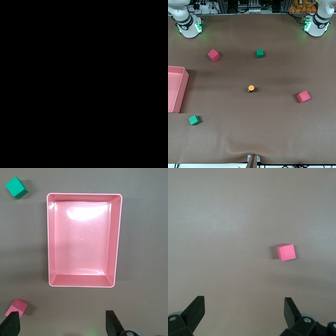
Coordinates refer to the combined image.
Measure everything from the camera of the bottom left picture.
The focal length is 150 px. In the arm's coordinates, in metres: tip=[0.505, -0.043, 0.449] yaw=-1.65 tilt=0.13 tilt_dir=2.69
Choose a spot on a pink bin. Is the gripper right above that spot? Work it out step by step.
Pink bin: at (50, 240)
Going straight down, the gripper lands at: (73, 248)
Offset right in the image ~ -0.081 m
Offset up in the image ~ 0.042 m
Image right, in the arm's axes = (cos(yaw), sin(yaw)) = (cos(-1.65), sin(-1.65)) = (-0.079, -0.997)
Image up, in the arm's axes = (-sin(yaw), cos(yaw)) = (0.997, -0.079)
Move = offset right * image right + offset up * image up = -0.081 * (-0.079, -0.997) + 0.042 * (0.997, -0.079) = (0.048, 0.077) m
Goal = tip + move = (0.505, -0.043) + (0.048, 0.077) = (0.553, 0.034) m
Distance to move = sqrt(0.048**2 + 0.077**2) = 0.091 m
Lined up (within 0.02 m)? 0.091 >= 0.02, so no
